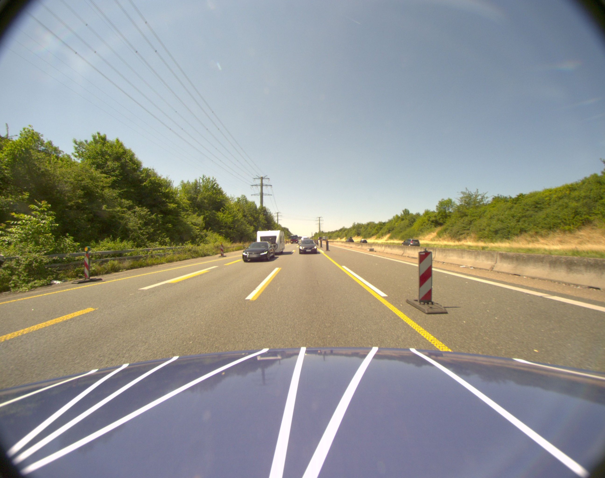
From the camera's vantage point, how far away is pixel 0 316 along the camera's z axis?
5274 mm

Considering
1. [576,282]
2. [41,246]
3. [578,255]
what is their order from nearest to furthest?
1. [576,282]
2. [41,246]
3. [578,255]

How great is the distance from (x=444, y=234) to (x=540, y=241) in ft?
63.9

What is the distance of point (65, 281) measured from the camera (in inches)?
372

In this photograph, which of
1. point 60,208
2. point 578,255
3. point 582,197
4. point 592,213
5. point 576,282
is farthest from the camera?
point 582,197

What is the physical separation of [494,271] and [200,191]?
42959 mm

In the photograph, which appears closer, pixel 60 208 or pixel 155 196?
pixel 60 208

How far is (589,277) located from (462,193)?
47.1 meters

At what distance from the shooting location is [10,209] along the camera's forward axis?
35.7ft

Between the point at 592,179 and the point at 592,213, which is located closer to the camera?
the point at 592,213

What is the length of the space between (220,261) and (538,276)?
17.7m

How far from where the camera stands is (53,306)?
19.4 ft

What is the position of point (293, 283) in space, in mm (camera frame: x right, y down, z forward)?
(-363, 1573, 7856)

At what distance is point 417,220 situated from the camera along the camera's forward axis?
6049cm

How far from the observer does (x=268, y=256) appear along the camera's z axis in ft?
50.5

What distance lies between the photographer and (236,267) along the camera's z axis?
43.0ft

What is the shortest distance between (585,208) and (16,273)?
4604 centimetres

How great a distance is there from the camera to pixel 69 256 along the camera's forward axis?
1017cm

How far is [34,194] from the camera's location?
1169 cm

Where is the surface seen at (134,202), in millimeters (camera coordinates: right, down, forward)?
(-16907, -3906, 21217)

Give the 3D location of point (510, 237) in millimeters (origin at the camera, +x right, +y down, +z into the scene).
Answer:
(28992, -559, 29785)

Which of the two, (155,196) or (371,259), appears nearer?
(371,259)

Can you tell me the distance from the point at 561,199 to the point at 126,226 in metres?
47.9
